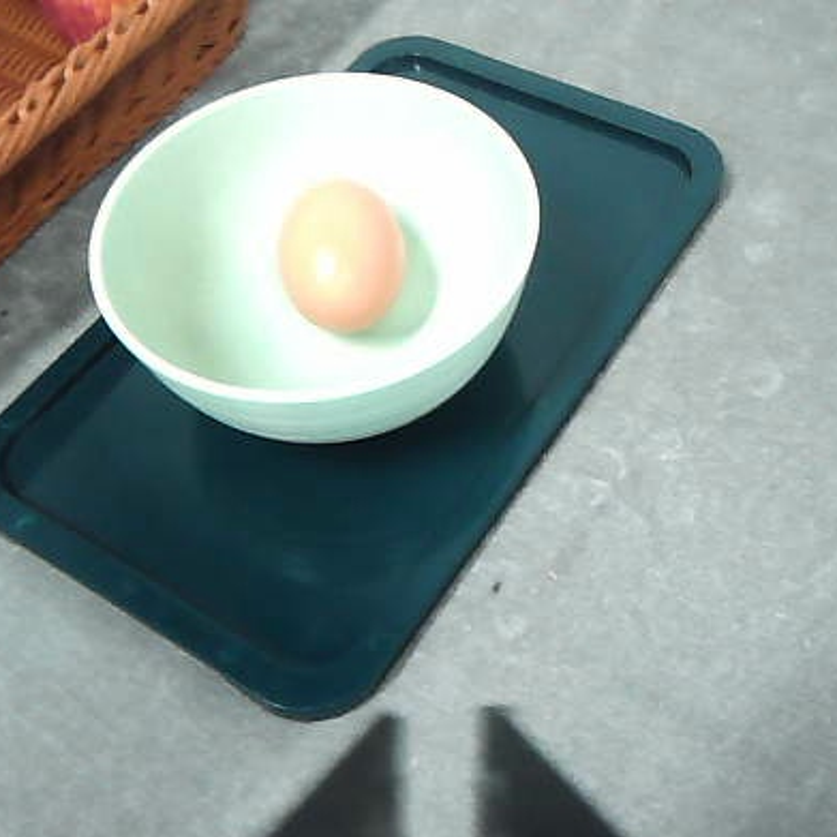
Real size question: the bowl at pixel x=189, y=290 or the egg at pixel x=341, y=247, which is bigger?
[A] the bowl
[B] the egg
A
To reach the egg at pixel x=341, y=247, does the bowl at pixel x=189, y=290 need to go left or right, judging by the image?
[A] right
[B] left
A
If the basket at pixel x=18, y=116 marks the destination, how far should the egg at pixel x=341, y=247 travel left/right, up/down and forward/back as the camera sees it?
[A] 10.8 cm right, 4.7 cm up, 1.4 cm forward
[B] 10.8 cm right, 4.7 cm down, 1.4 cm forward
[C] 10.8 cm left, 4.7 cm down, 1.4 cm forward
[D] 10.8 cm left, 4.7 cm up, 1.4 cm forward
D
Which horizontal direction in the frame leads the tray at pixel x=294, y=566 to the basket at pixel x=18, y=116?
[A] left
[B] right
A
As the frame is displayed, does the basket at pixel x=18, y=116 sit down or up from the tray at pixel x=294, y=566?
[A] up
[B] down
A
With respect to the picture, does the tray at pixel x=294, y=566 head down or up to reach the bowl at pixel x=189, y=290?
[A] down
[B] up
B
